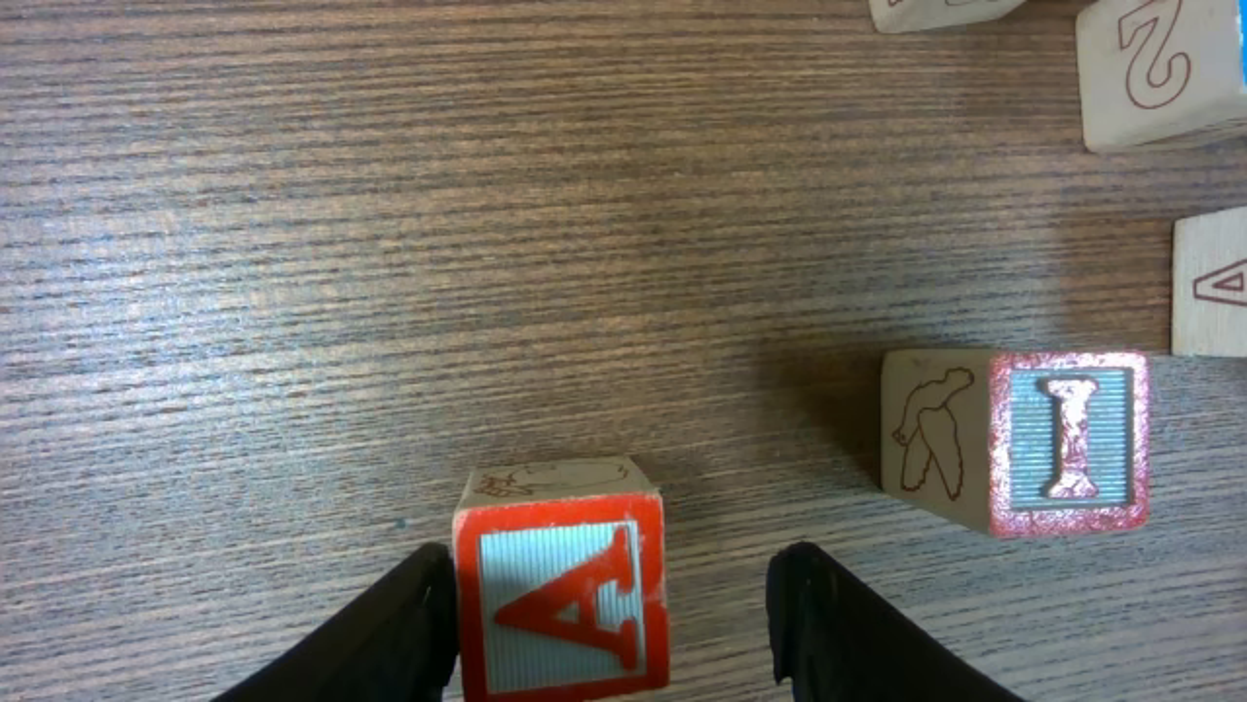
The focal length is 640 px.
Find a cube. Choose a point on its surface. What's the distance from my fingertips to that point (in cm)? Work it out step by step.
Where the fingertips would meet: at (620, 576), depth ≈ 9.5 cm
Cube: at (560, 576), depth ≈ 8.7 cm
Ahead = object depth − fingertip depth = 8.7 − 9.5 = -0.8 cm
Right of the fingertips ≈ -0.8 cm
Down from the fingertips ≈ -0.3 cm
Total distance = √(ahead² + right² + down²) = √((-0.8)² + (-0.8)² + (-0.3)²) = 1.2 cm
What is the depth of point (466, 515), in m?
0.086
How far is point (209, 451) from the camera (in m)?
0.112
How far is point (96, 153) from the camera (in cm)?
10.9
